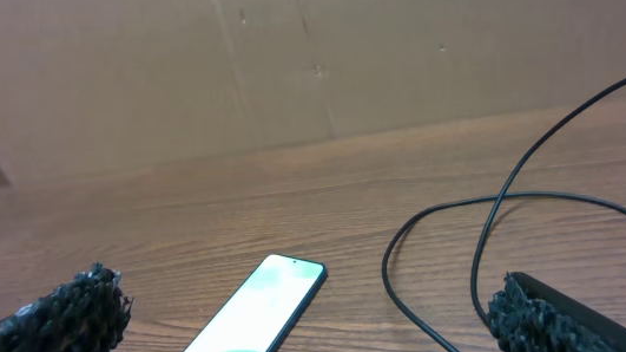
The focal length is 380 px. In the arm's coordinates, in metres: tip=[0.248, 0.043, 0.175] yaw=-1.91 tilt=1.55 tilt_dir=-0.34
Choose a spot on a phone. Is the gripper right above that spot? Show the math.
Phone: at (241, 338)
Spot straight below the gripper: below the picture
Error right in the picture ≈ -0.114 m
Error up in the picture ≈ 0.148 m
Picture right, in the arm's axes = (cos(yaw), sin(yaw)) = (cos(-1.91), sin(-1.91)) = (-0.333, -0.943)
Picture up, in the arm's axes = (-sin(yaw), cos(yaw)) = (0.943, -0.333)
Move = error right × picture right + error up × picture up = -0.114 × (-0.333, -0.943) + 0.148 × (0.943, -0.333) = (0.178, 0.058) m
Goal = tip + move = (0.248, 0.043) + (0.178, 0.058) = (0.426, 0.101) m
Length of the move = √(0.178² + 0.058²) = 0.187 m
Lined up (within 0.02 m)? 0.187 ≥ 0.02, so no
